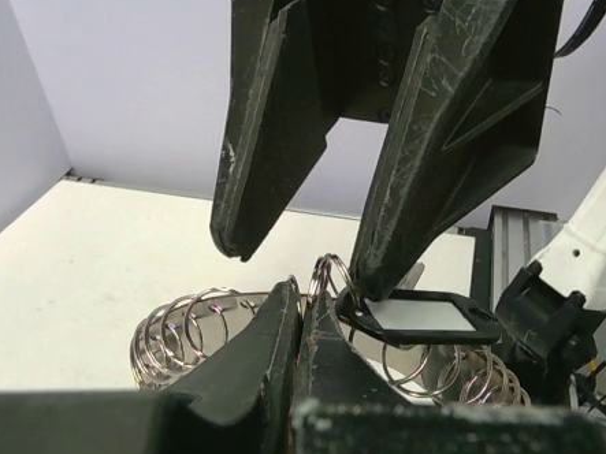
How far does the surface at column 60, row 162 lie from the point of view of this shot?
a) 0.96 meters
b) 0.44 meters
a)

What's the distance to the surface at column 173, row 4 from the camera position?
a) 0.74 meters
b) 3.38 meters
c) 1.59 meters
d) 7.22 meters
a)

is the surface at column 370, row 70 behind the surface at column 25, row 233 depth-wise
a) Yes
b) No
b)

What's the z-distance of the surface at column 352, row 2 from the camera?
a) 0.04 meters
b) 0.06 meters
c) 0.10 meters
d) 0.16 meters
d)

